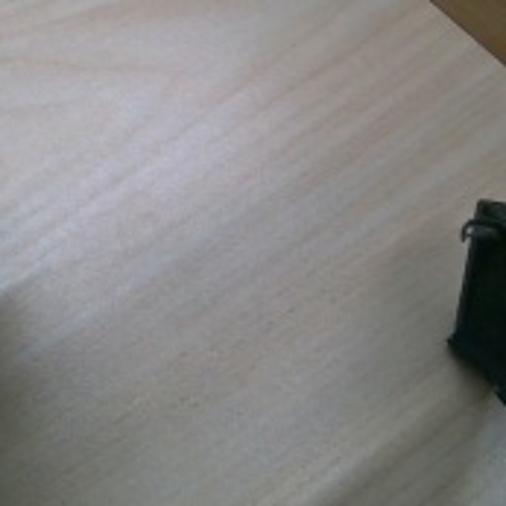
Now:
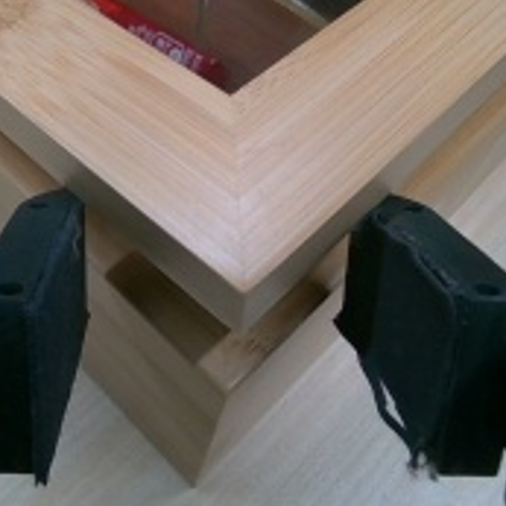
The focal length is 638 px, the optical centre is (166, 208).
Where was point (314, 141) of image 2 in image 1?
out of view
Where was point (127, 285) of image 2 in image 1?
moved
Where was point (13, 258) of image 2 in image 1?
on the gripper
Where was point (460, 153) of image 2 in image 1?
out of view
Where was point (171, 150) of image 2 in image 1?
out of view
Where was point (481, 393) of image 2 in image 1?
on the gripper
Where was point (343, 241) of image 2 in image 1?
on the gripper
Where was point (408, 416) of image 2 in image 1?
on the gripper
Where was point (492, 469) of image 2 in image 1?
on the gripper
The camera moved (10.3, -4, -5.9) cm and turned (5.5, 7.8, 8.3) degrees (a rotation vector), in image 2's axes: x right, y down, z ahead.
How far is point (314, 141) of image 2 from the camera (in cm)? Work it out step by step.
Match in image 1: out of view, so can't triangulate
Depth ≈ 9.0 cm
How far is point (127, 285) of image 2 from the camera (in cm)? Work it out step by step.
Match in image 1: it moved, so can't triangulate
Depth ≈ 9.7 cm
